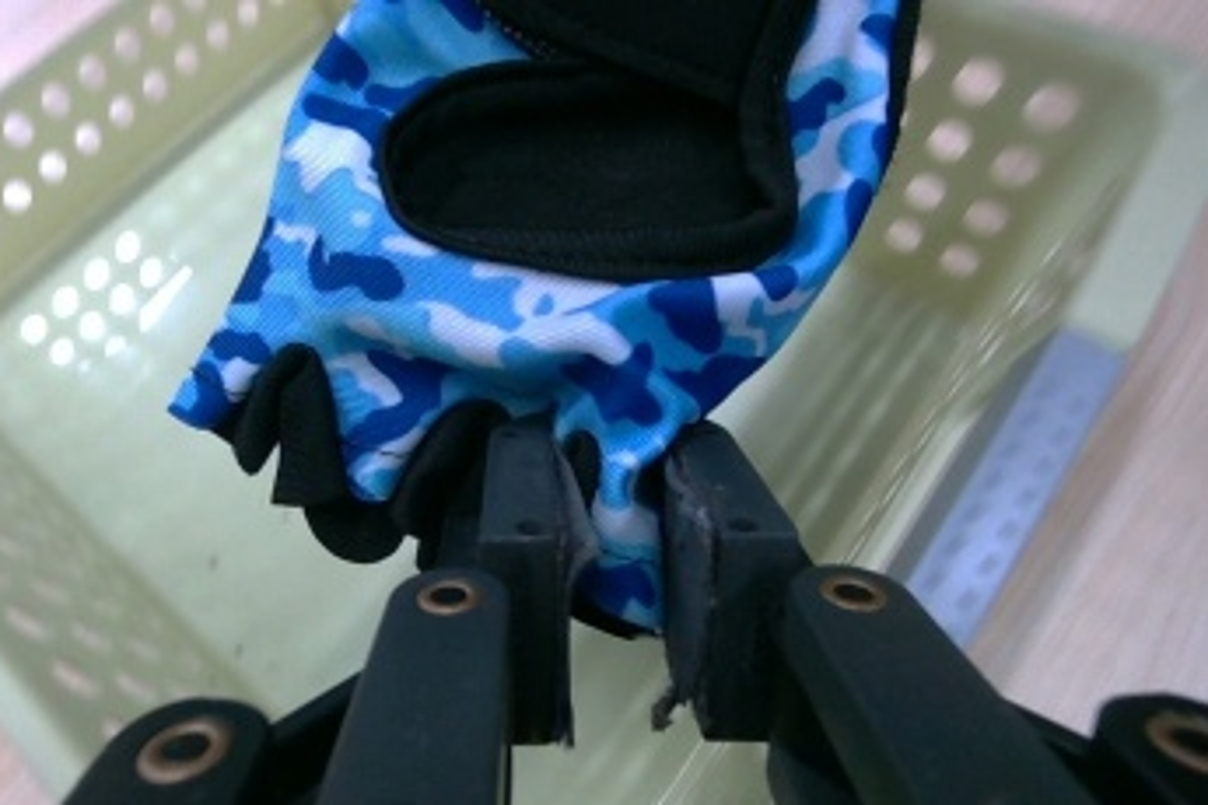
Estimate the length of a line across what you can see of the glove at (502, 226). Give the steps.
Physical size ≈ 6.3 cm
Edges: (284, 137), (783, 341)
Apparent size = √((783 − 284)² + (341 − 137)²) = 539 px
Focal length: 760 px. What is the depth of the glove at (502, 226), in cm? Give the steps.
Depth = focal length × physical size / apparent size = 760 × 6.3 / 539 = 8.9 cm
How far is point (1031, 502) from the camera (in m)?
0.104
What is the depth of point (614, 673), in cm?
18.0
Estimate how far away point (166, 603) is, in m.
0.200
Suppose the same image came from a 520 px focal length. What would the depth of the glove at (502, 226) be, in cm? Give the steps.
Depth = focal length × physical size / apparent size = 520 × 6.3 / 539 = 6.1 cm
